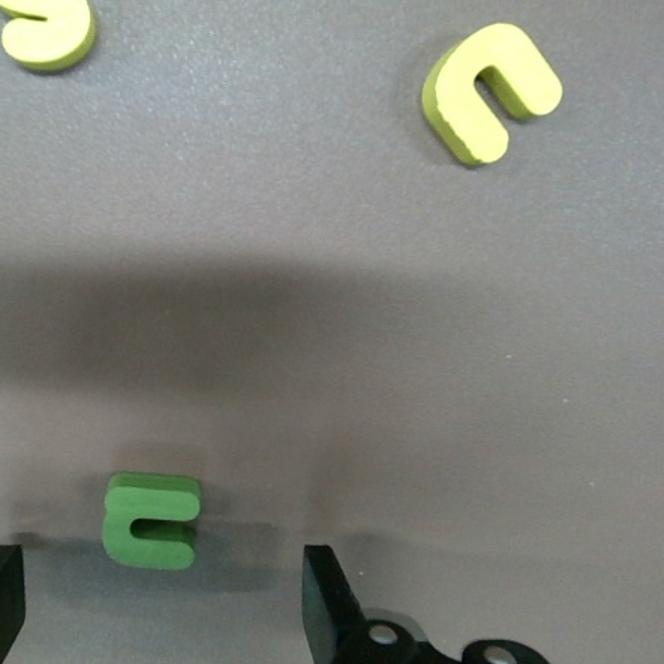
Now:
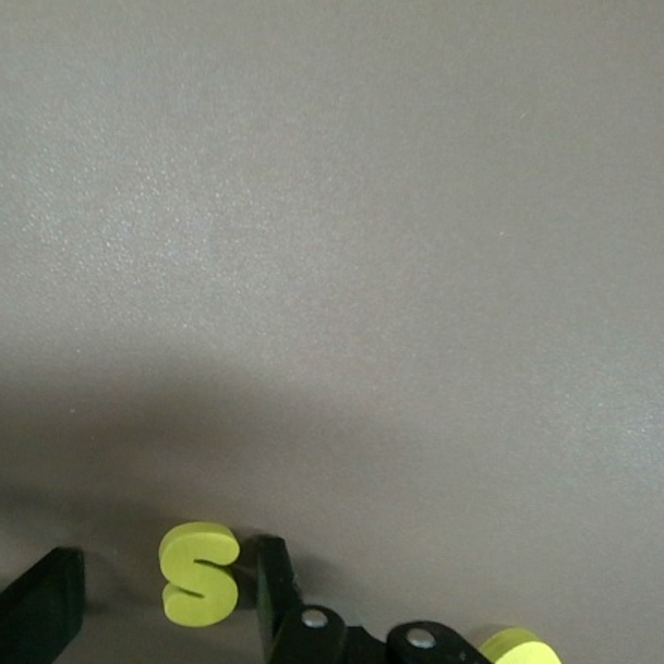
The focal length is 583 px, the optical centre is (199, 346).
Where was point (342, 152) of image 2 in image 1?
out of view
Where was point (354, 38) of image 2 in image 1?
out of view
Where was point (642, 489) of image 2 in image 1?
out of view
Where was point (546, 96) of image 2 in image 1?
out of view
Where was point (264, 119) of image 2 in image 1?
out of view
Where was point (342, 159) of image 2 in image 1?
out of view
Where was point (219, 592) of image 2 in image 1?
[64, 9]
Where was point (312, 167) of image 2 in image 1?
out of view
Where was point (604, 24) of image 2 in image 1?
out of view
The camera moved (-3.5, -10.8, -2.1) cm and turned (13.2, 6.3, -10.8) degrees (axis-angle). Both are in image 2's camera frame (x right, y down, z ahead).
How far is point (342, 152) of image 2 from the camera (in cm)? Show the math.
Match in image 1: out of view, so can't triangulate
Depth: about 15.2 cm
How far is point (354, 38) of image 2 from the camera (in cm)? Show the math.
Match in image 1: out of view, so can't triangulate
Depth: about 15.1 cm
